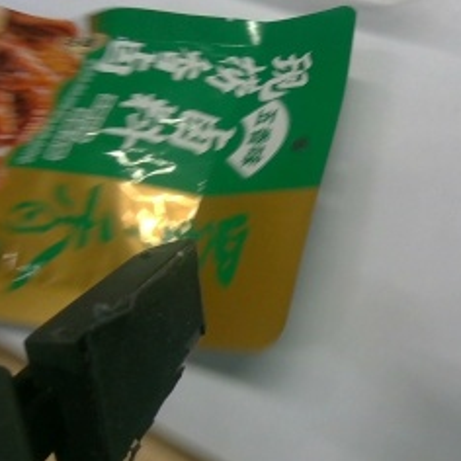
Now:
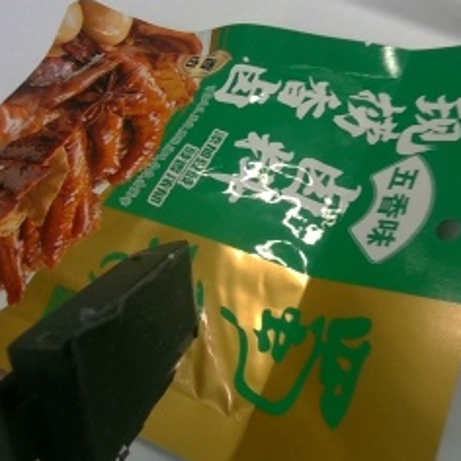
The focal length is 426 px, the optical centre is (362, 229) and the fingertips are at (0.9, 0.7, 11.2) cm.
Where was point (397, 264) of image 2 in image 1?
[264, 174]
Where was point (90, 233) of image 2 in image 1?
out of view
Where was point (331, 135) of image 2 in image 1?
[205, 92]
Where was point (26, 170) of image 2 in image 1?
out of view
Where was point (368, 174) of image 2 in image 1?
[239, 118]
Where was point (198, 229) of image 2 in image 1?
[97, 173]
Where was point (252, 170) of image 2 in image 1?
[141, 124]
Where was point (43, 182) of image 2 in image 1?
out of view
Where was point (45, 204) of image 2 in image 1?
out of view
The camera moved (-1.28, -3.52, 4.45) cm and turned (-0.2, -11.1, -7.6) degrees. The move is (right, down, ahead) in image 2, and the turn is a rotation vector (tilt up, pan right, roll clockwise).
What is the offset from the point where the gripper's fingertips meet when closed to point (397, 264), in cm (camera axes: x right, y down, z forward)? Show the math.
Same point in image 1: (264, 174)
Lens distortion: small
With the camera's turn undone = (264, 174) rotated by (0.2, 11.1, 7.6) degrees = (356, 167)
Parallax in y = 167 - 264 = -97 px
Pixels from centre = 167 - 229 = -62 px
Depth = (focal length * move down - pixels from centre * move ahead) / parallax = (426 * (-3.52) - (-62) * 4.45) / (-97) = (-1499.52 - (-275.9)) / (-97) = -1223.62 / (-97) = 12.6 cm
Right of the camera = (x - centre x) * depth / focal length = (397 - 362) * 12.6 / 426 = 1.0 cm
Down from the camera = (y - centre y) * depth / focal length = (264 - 229) * 12.6 / 426 = 1.0 cm
Offset = (right, down, depth) - fingertips = (1.0, 1.0, 12.6) - (0.9, 0.7, 11.2) = (0.1, 0.3, 1.4) cm
Between the fingers? maybe
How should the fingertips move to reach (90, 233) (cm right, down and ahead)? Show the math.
Same point in image 1: out of view, so can't triangulate
Depth by eye ~ 14.7 cm
Right of the camera = (x - centre x) * depth / focal length = (90 - 362) * 14.7 / 426 = -9.4 cm
Down from the camera = (y - centre y) * depth / focal length = (233 - 229) * 14.7 / 426 = 0.1 cm
Offset = (right, down, depth) - fingertips = (-9.4, 0.1, 14.7) - (0.9, 0.7, 11.2) = (-10.3, -0.6, 3.5) cm
Between the fingers? no
